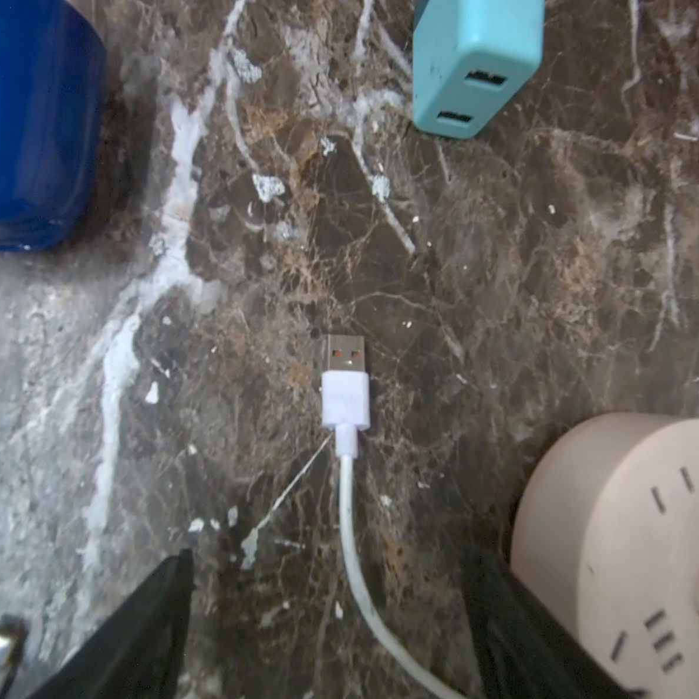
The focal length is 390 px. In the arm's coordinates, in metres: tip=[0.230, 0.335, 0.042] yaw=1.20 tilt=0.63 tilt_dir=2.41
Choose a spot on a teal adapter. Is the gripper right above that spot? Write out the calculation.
Teal adapter: pixel (479, 40)
Where the gripper would land: (306, 535)
Error right in the image: about 0.038 m
Error up in the image: about 0.131 m
Image right, in the arm's axes = (cos(yaw), sin(yaw)) = (cos(1.20), sin(1.20)) = (0.362, 0.932)
Image up, in the arm's axes = (-sin(yaw), cos(yaw)) = (-0.932, 0.362)
Move = error right * image right + error up * image up = 0.038 * (0.362, 0.932) + 0.131 * (-0.932, 0.362) = (-0.108, 0.083) m
Target = tip + move = (0.230, 0.335) + (-0.108, 0.083) = (0.122, 0.418) m
Distance to move = sqrt((-0.108)^2 + 0.083^2) = 0.136 m
Lined up (within 0.02 m)? 0.136 >= 0.02, so no
